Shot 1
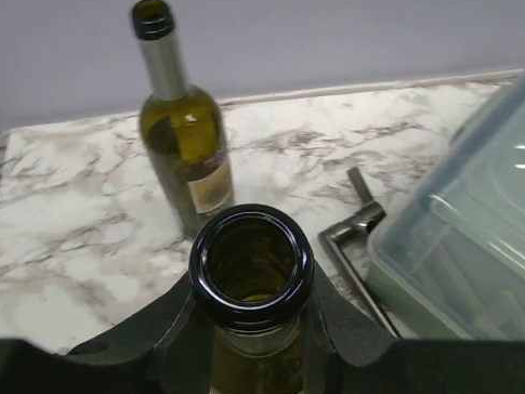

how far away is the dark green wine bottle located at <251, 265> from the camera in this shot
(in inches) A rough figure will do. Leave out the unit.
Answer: 5
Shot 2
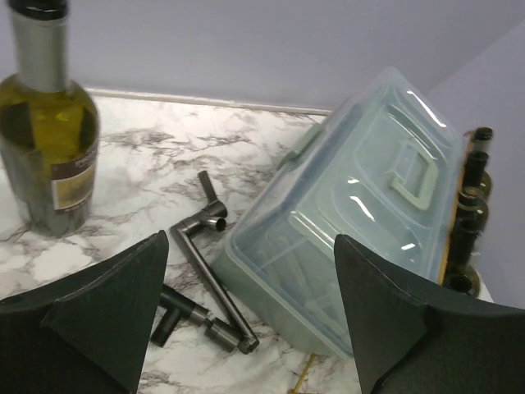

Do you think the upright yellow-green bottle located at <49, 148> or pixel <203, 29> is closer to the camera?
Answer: upright yellow-green bottle located at <49, 148>
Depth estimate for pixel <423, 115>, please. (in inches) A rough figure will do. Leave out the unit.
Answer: 20
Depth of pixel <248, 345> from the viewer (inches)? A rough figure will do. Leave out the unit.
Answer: 16
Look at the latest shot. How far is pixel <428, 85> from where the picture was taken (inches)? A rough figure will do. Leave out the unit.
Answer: 33
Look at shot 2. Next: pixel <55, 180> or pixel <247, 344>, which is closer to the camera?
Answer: pixel <55, 180>
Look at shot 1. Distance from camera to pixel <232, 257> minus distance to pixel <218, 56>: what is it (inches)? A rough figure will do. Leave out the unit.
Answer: -18
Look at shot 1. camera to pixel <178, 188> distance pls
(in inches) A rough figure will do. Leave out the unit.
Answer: 16
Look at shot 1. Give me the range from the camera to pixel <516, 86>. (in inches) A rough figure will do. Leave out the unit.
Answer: 14
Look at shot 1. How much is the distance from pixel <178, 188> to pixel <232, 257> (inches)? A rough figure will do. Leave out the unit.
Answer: 11
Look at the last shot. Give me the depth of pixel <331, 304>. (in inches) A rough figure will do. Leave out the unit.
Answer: 13
